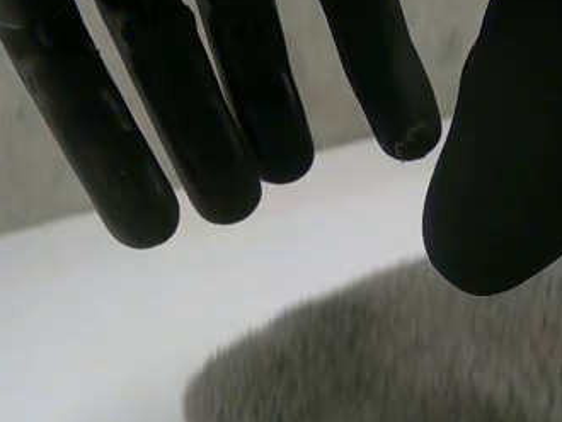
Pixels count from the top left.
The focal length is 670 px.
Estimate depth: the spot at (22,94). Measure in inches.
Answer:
23.8 inches
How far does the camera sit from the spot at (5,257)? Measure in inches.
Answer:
21.8 inches
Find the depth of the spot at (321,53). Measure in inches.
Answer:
26.0 inches
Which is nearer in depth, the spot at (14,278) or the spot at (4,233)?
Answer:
the spot at (14,278)
